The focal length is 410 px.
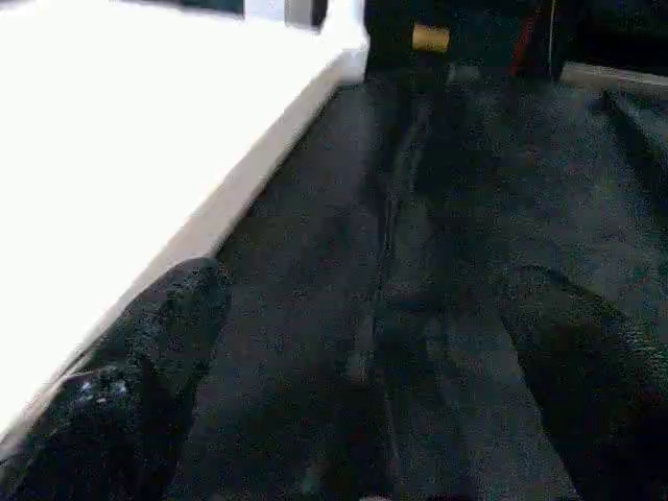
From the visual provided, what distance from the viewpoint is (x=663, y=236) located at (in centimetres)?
27.7

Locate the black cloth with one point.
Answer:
(458,209)
